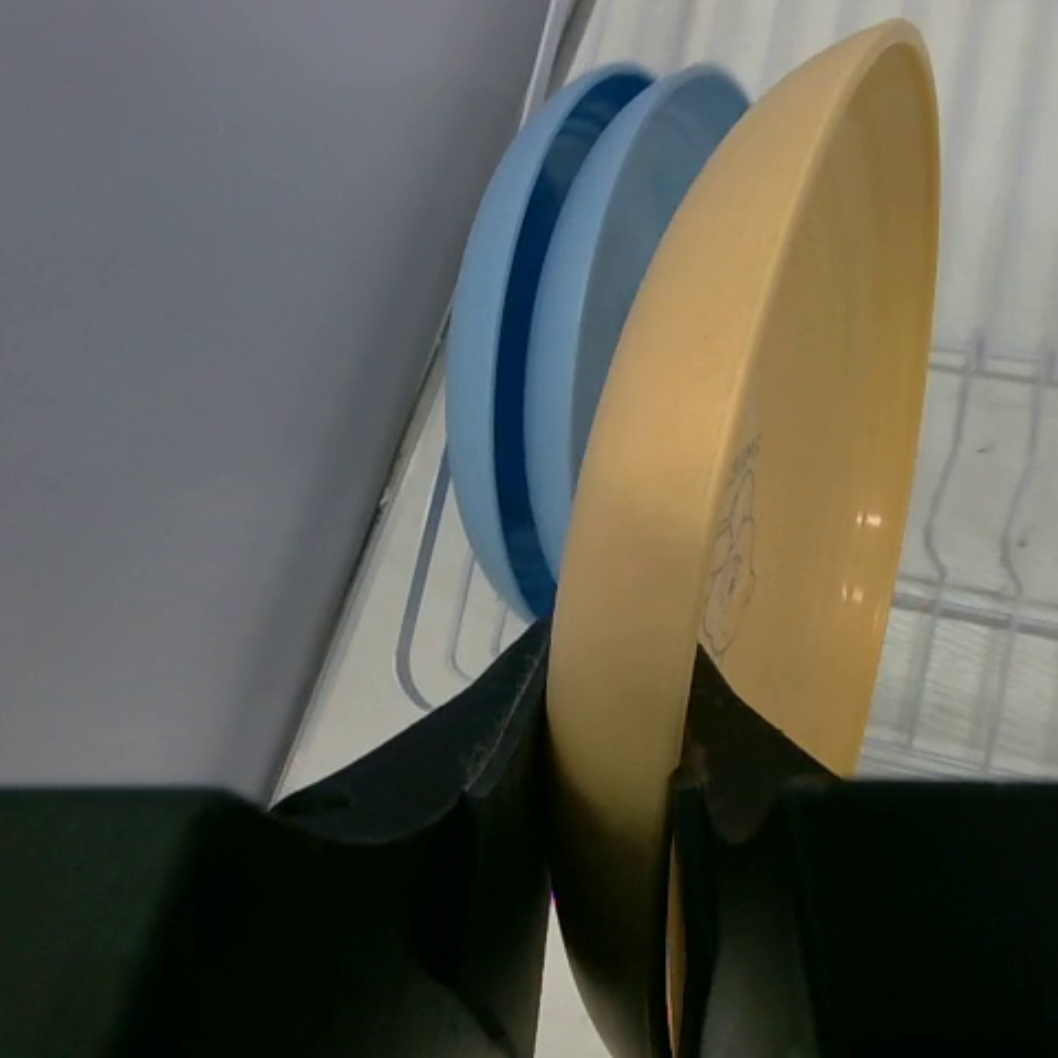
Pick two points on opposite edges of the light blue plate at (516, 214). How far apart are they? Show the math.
Physical span ≈ 14.2 cm
Edge pixels: (482, 565), (573, 82)
Apparent span = √((573 − 482)² + (565 − 82)²) = 491 px
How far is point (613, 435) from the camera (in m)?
0.094
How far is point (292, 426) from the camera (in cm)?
40.5
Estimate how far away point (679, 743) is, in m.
0.092
